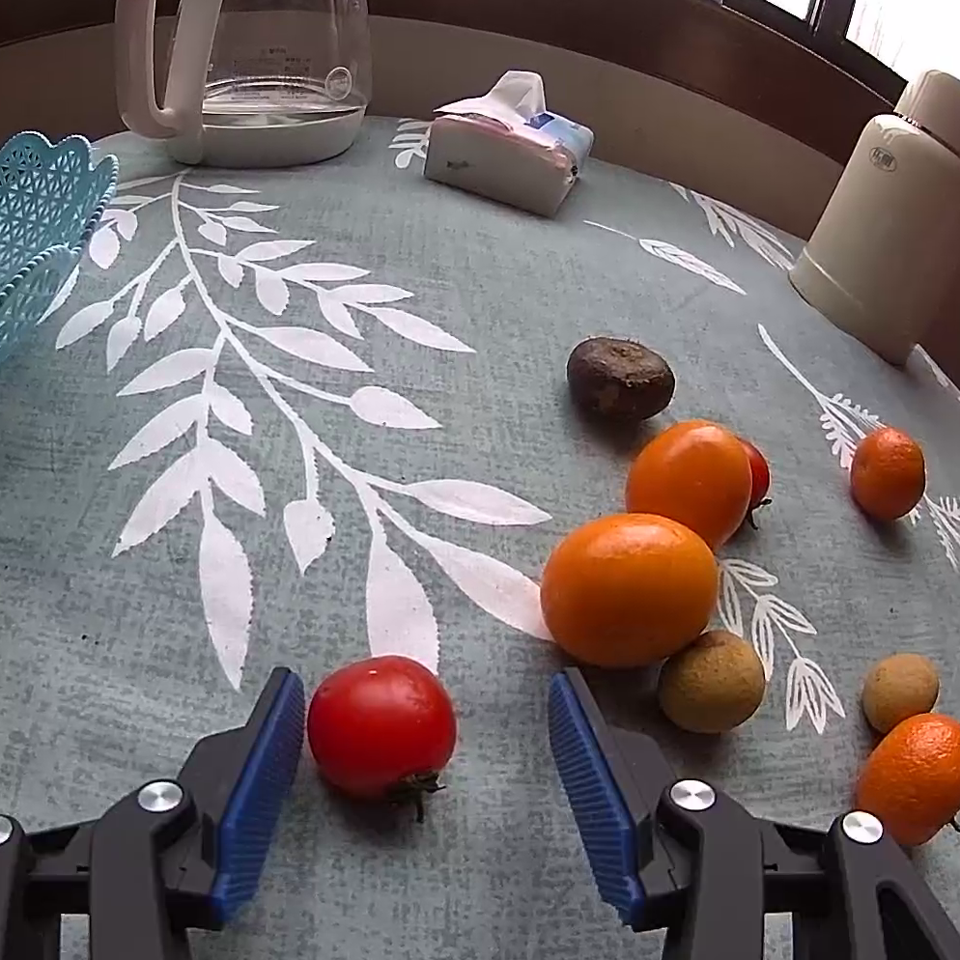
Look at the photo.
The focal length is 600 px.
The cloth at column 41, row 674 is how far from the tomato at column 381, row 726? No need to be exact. 80 mm
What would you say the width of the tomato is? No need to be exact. 29 mm
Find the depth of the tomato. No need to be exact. 102 mm
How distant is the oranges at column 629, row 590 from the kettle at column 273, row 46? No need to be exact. 391 mm
